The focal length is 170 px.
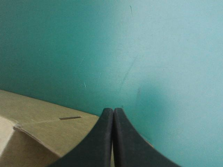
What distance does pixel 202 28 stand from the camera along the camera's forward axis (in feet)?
0.895

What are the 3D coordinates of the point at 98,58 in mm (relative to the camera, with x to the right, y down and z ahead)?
(-23, -31, 307)

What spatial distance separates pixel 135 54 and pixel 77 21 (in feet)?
0.412

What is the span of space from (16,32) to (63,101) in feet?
0.563

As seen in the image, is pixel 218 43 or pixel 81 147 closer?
pixel 81 147

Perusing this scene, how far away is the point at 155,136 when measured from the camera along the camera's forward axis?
0.908ft

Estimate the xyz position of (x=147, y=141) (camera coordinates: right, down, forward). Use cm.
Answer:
(5.9, 10.6, 27.8)

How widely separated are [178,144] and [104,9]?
257 millimetres

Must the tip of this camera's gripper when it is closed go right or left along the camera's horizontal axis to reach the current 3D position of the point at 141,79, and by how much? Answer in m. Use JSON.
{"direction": "right", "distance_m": 0.050}

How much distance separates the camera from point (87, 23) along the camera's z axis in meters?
0.316

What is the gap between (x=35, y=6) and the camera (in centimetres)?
34.0

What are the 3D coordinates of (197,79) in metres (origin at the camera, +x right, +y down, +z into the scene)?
(0.134, 0.006, 0.270)

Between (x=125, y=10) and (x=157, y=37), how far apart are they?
0.074 meters

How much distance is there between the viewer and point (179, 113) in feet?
0.879

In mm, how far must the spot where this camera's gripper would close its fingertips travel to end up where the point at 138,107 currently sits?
171

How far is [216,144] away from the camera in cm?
25.8

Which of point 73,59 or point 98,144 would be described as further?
point 73,59

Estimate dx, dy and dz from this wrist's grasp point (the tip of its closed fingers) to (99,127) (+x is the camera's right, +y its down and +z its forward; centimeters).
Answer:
(-0.7, -0.5, -3.2)

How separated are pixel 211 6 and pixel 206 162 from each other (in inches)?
9.41

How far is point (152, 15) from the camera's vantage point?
291 mm

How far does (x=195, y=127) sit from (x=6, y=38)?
1.252ft

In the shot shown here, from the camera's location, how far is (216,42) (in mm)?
267

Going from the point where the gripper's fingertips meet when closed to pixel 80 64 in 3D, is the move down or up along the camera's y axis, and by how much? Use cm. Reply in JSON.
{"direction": "up", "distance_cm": 5.3}

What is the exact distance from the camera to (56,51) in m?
0.325

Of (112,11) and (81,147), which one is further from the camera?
(112,11)
